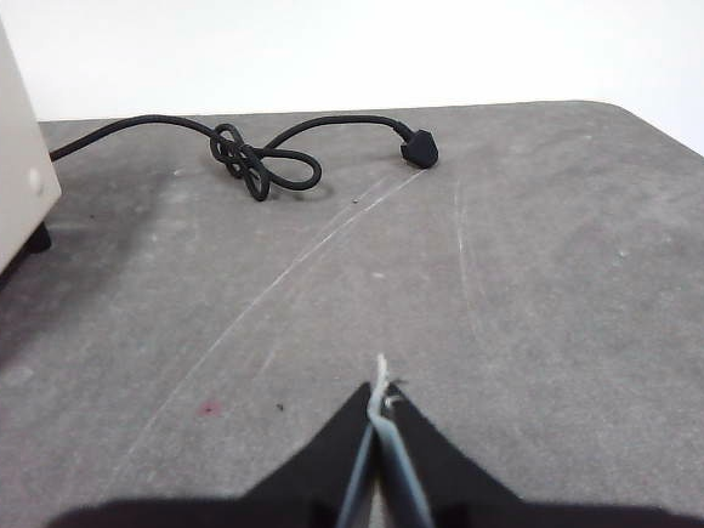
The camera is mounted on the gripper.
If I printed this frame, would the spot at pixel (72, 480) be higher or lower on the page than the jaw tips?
lower
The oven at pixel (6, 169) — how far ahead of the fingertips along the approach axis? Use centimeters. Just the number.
23.9
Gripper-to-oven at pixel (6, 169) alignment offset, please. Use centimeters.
23.7 left, then 1.8 up
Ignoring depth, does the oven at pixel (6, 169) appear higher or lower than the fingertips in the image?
higher
